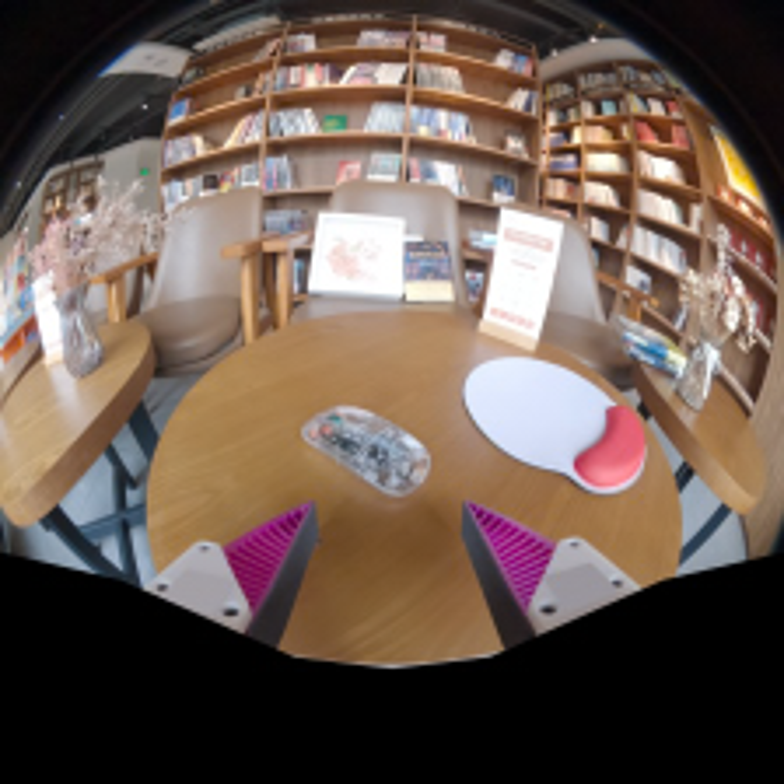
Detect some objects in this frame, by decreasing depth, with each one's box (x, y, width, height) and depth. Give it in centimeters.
1. dark book: [466, 270, 17, 34]; 189.4 cm
2. dark book: [494, 175, 20, 28]; 164.6 cm
3. beige chair: [290, 178, 179, 144]; 95.7 cm
4. dark book: [402, 242, 53, 59]; 93.4 cm
5. beige chair: [91, 189, 182, 185]; 82.4 cm
6. white sign stand: [480, 210, 84, 140]; 45.3 cm
7. white mouse pad: [466, 357, 182, 137]; 33.1 cm

